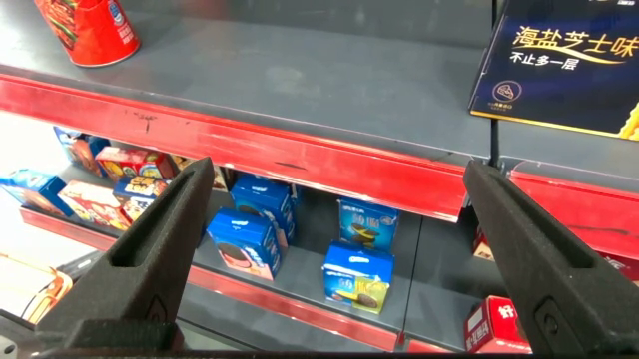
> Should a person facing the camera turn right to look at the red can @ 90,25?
Yes.
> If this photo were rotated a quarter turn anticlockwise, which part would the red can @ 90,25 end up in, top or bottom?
Bottom.
